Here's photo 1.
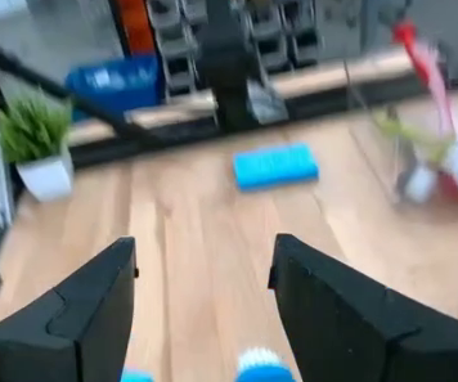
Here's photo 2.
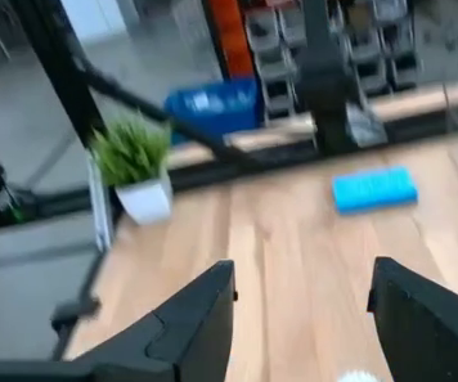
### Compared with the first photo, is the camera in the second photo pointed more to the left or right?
left

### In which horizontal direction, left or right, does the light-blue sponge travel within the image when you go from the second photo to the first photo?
left

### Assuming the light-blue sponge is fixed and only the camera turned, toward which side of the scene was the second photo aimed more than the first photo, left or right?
left

